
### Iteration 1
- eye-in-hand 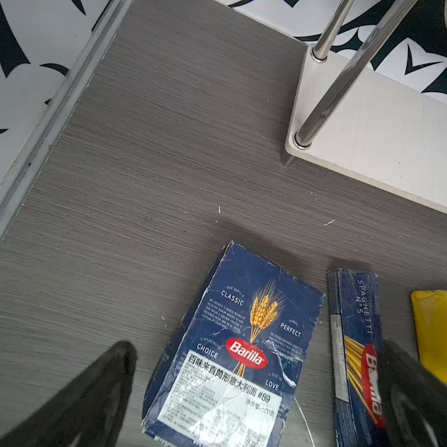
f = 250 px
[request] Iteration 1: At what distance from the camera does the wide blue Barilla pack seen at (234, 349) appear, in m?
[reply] 0.269 m

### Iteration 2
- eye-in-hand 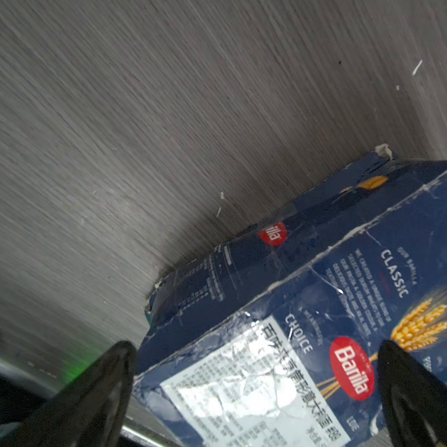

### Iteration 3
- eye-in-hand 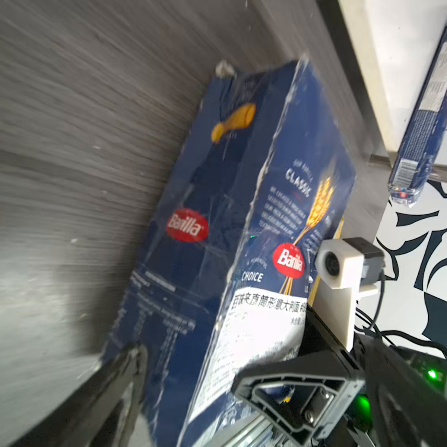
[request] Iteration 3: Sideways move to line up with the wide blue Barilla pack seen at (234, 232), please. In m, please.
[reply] 0.008 m left
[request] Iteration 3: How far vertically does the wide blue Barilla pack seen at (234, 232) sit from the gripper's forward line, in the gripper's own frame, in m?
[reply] 0.023 m up
